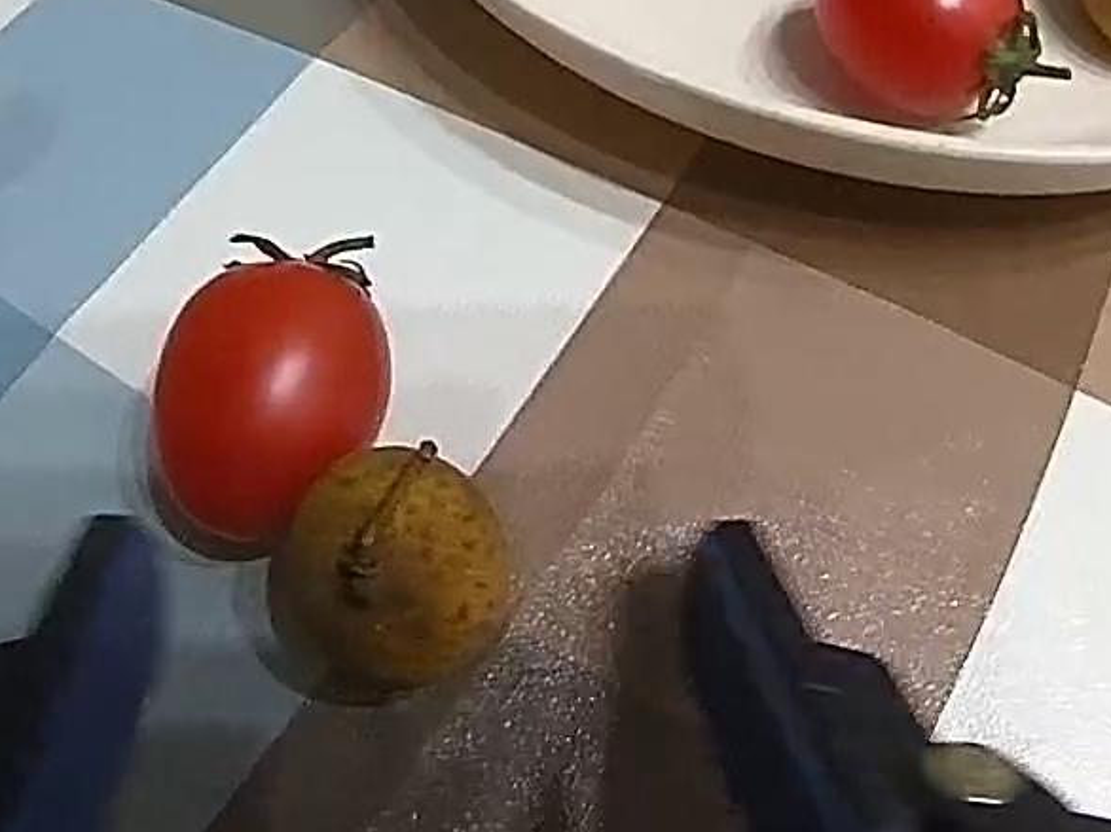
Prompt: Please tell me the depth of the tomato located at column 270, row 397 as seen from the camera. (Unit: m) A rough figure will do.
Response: ~0.14 m

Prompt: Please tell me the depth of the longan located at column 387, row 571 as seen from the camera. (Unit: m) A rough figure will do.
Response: ~0.12 m

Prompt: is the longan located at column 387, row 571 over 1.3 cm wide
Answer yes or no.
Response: Yes

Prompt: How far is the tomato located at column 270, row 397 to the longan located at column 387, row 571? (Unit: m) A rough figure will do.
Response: ~0.03 m

